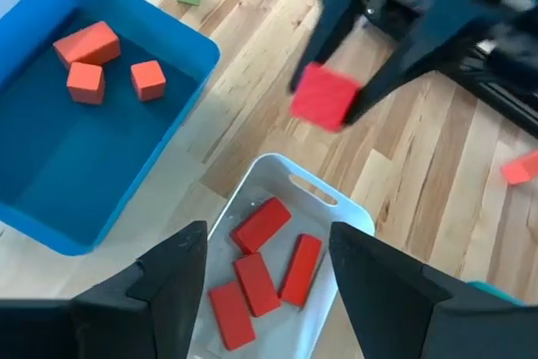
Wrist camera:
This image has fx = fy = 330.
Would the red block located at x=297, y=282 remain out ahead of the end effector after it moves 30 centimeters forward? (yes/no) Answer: no
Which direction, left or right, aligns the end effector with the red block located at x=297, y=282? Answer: right
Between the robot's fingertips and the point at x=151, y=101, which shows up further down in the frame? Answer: the robot's fingertips
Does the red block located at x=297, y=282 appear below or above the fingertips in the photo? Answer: below
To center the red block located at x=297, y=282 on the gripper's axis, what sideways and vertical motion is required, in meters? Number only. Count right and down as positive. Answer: [0.05, 0.16]
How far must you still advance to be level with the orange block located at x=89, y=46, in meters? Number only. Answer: 0.27
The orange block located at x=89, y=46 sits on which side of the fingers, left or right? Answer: left
